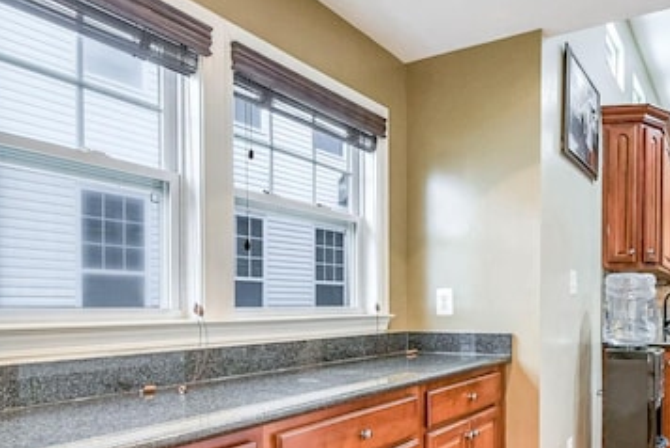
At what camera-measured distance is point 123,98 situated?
1813 mm

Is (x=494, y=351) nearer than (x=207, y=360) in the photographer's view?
No

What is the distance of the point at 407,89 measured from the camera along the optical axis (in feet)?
9.79

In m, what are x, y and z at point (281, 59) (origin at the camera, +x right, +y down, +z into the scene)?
(-0.19, -0.63, 2.22)

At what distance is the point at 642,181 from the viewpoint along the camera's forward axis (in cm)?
349

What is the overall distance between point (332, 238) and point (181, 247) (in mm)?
872

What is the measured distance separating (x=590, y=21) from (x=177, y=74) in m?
1.79

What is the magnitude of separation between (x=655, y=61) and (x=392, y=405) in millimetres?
4564

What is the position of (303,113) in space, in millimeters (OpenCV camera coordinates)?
(-115, -448, 2358)

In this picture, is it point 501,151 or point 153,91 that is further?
point 501,151

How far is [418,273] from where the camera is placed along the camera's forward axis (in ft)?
9.34

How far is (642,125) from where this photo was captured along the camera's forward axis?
351 centimetres

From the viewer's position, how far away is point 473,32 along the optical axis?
2.63 m

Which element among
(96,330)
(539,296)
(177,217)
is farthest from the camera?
(539,296)

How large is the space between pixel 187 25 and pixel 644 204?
3.03 m

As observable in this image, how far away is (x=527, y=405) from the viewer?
7.99 feet

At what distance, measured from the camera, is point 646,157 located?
3505 millimetres

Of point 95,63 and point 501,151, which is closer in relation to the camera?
point 95,63

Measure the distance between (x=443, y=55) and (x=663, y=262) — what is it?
230 centimetres

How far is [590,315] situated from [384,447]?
6.75 feet

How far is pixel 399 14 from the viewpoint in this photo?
2.51 metres

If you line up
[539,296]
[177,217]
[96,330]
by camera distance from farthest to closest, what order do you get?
[539,296]
[177,217]
[96,330]

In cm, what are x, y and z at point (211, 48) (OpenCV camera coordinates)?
(-40, -58, 195)
